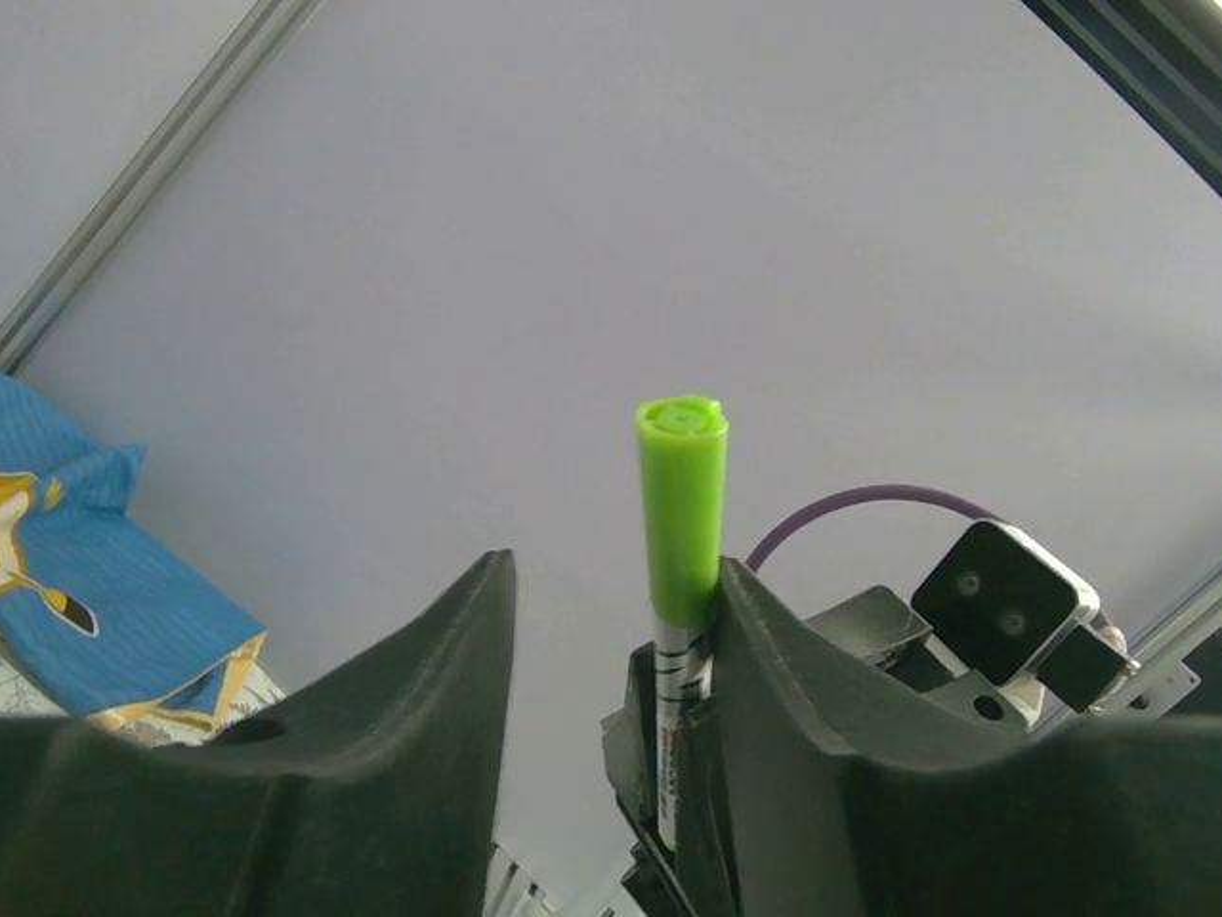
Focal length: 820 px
(1) What gripper opening do I need for the green cap at (676, 425), in centimetres?
Solution: 1.1 centimeters
(2) Depth to the whiteboard at (537, 211), please. Give it in centimetres.
Solution: 79.3 centimeters
(3) How far is the green cap at (676, 425) from where the picture was taken, in centimetres?
Solution: 11.0 centimeters
